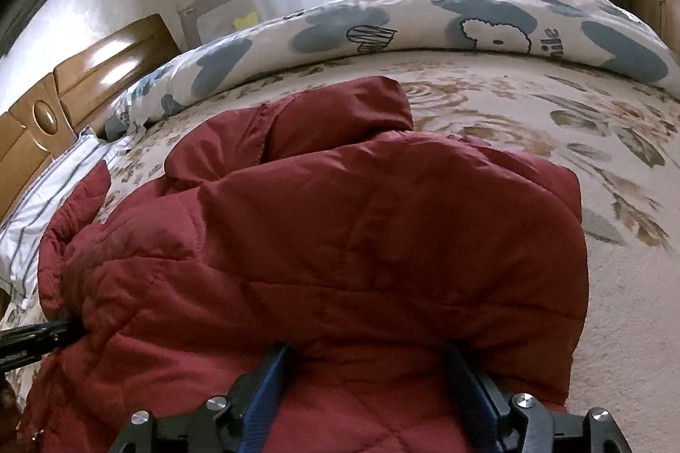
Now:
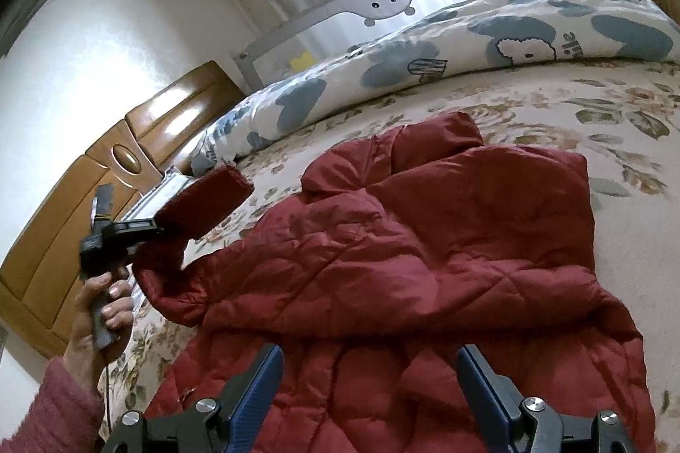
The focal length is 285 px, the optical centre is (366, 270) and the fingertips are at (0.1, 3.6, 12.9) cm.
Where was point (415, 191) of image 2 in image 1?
[248, 200]
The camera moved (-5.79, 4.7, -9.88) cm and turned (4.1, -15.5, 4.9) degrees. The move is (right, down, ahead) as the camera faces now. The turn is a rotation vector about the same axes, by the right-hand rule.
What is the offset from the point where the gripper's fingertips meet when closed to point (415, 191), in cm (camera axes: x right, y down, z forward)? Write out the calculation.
Same point in image 1: (248, 200)
Lens distortion: small
Without the rotation = (248, 200) rotated by (-4.1, 15.5, -4.9) degrees = (328, 232)
Disparity in x = 328 - 415 = -87 px
Pixels from centre = 328 - 366 = -38 px
Depth = (focal length * move right - pixels from centre * move ahead) / disparity = (285 * (-5.79) - (-38) * (-9.88)) / (-87) = (-1650.15 - 375.44) / (-87) = -2025.59 / (-87) = 23.3 cm
Right of the camera: about 4.1 cm
Down from the camera: about -6.7 cm
From the fingertips = (right, down, depth) - fingertips = (4.1, -6.7, 23.3) - (0.1, 3.6, 12.9) = (4.0, -10.3, 10.4) cm
Between the fingers? no
